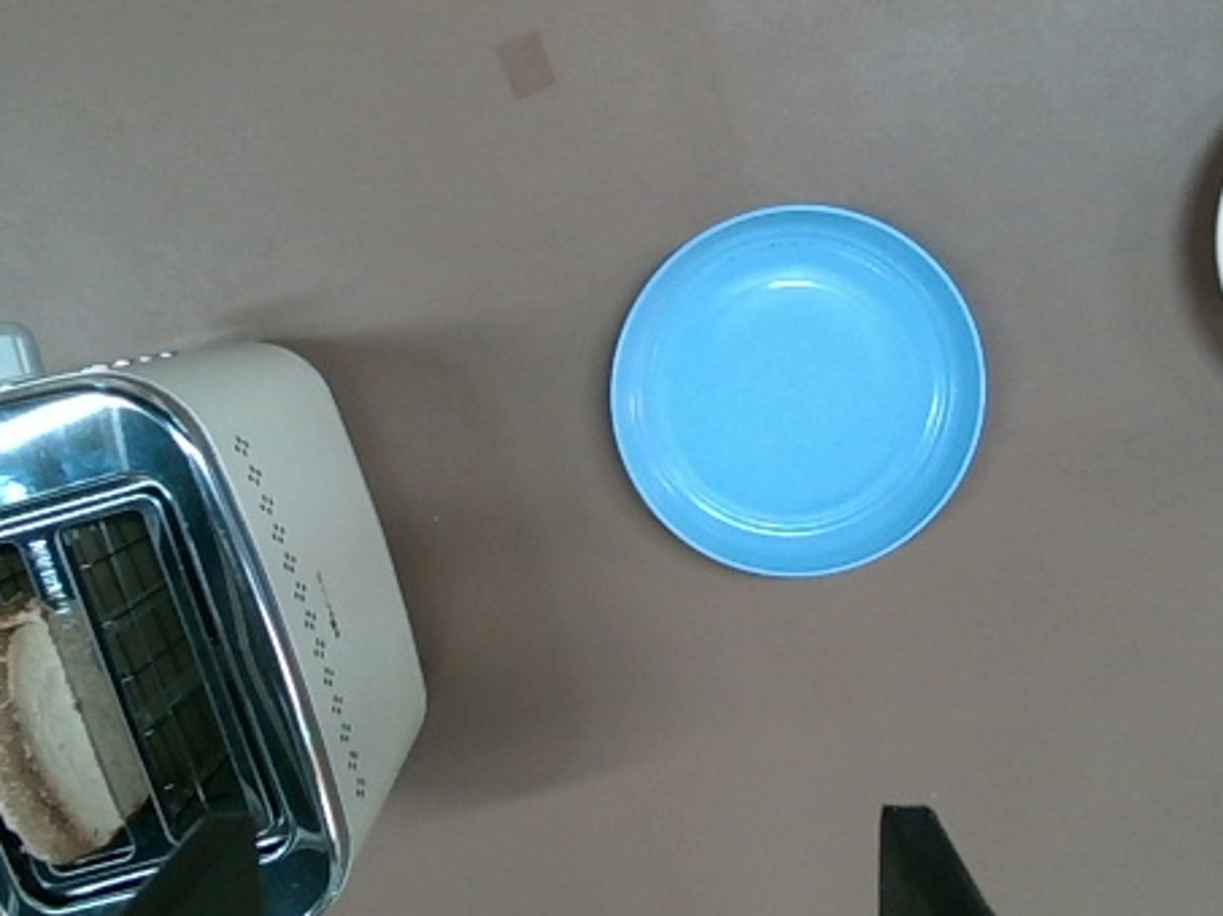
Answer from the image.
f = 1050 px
Suppose the planner mirrors the frame horizontally. Which side, right or left, holds the toaster?
right
Measured horizontally, which side edge of the photo is a shorter distance from the toaster: left or right?
left
